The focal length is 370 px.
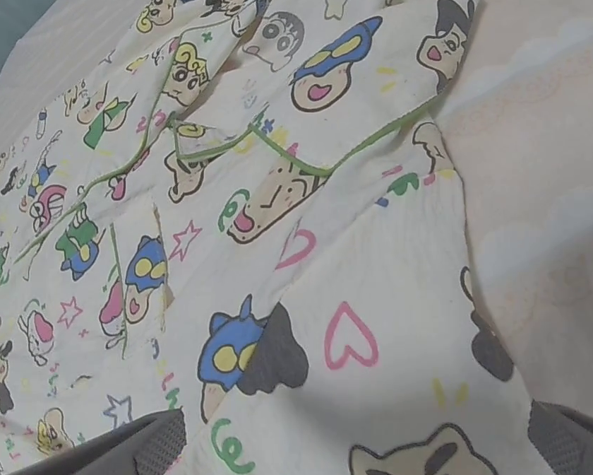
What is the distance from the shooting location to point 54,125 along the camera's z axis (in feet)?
1.256

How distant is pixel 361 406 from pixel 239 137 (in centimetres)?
13.5

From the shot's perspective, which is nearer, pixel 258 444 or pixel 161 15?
pixel 258 444

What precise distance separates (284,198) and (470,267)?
77mm

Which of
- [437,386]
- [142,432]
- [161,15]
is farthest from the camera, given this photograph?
[161,15]

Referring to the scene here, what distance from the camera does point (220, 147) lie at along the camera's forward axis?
0.190 meters

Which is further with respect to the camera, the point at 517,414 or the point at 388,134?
the point at 388,134

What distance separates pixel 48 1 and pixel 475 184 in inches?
72.33

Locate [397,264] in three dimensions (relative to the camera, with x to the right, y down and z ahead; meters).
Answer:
(0.032, 0.009, 0.114)

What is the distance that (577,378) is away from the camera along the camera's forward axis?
0.090m

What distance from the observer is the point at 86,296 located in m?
0.222

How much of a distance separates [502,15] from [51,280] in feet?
1.113

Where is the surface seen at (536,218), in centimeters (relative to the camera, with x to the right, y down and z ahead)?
(8.6, -0.7, 11.4)

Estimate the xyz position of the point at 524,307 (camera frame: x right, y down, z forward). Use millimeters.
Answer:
(76, 24, 106)

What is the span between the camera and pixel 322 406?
117mm

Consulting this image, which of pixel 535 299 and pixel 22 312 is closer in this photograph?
pixel 535 299

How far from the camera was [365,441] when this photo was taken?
107mm

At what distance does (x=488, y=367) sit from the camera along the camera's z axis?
94 mm

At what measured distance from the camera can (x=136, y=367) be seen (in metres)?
0.177

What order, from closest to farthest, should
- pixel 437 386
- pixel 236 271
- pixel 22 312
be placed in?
pixel 437 386, pixel 236 271, pixel 22 312

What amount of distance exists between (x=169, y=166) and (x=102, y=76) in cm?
21.7

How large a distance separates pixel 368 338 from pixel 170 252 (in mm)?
121

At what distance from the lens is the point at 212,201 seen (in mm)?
182
